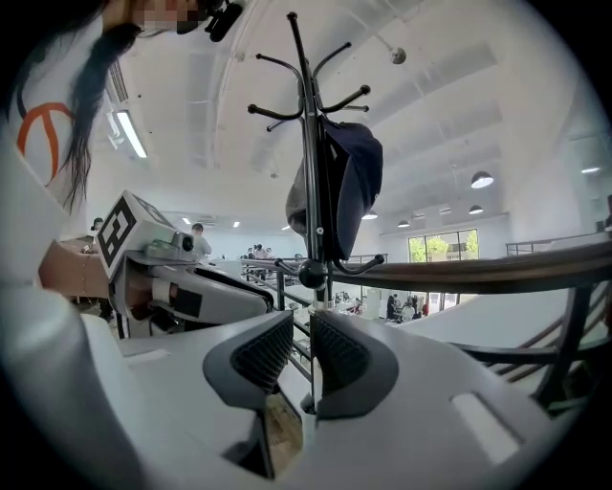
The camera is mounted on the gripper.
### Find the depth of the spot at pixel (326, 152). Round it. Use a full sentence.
In camera coordinates, the spot at pixel (326, 152) has a depth of 22 centimeters.

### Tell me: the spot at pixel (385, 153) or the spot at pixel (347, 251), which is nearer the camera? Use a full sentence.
In the depth comparison of the spot at pixel (385, 153) and the spot at pixel (347, 251), the closer one is the spot at pixel (347, 251).

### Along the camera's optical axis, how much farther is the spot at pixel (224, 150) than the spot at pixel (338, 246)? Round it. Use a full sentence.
The difference in camera distance, the spot at pixel (224, 150) minus the spot at pixel (338, 246), is 251 centimeters.

